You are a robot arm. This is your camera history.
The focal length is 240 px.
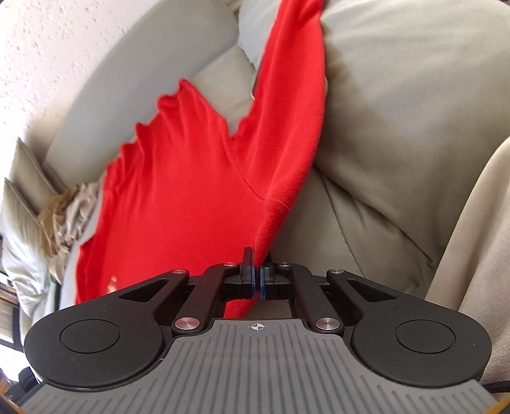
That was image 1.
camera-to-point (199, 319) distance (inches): 2.3
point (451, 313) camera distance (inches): 2.0
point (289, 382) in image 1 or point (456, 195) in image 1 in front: point (289, 382) in image 1
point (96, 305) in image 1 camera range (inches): 2.2
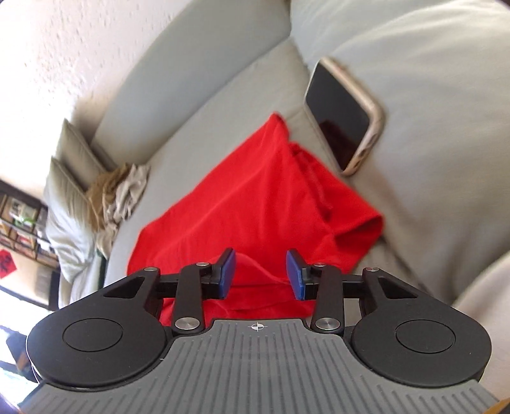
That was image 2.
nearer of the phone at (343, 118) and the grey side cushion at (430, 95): grey side cushion
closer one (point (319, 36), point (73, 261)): point (319, 36)
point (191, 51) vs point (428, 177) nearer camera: point (428, 177)
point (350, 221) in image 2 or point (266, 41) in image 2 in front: point (350, 221) in image 2
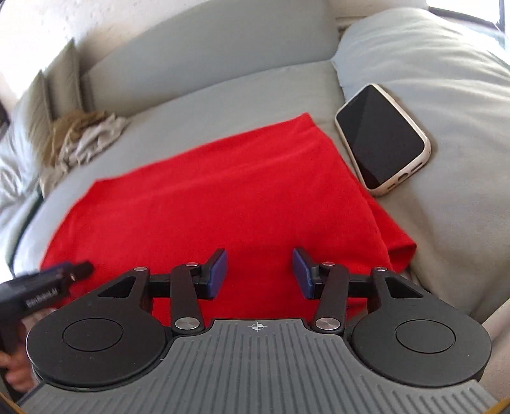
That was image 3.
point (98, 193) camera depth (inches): 12.5
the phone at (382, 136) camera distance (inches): 9.4
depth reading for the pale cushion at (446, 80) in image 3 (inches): 8.1
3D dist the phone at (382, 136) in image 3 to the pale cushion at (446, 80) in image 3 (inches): 5.4
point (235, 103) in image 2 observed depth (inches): 18.4
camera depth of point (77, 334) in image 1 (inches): 1.6
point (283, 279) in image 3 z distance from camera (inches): 6.0
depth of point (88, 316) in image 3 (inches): 2.0
